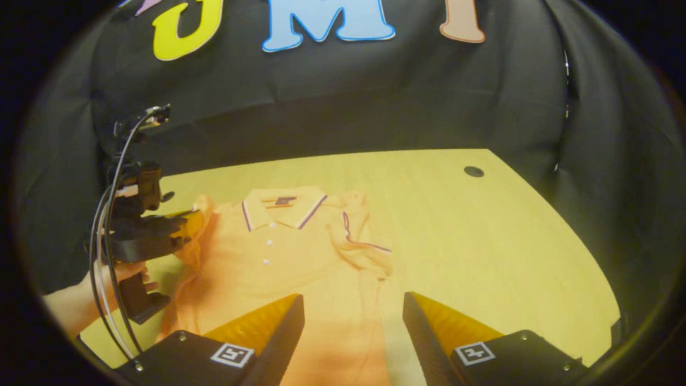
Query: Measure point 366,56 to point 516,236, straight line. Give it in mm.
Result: 582 millimeters
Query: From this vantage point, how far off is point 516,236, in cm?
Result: 31.5 centimeters
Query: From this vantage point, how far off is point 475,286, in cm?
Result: 25.5 centimeters
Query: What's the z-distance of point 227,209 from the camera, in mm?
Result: 426 millimeters
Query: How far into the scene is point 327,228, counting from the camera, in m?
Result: 0.370 meters
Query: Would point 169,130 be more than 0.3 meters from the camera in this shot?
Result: yep
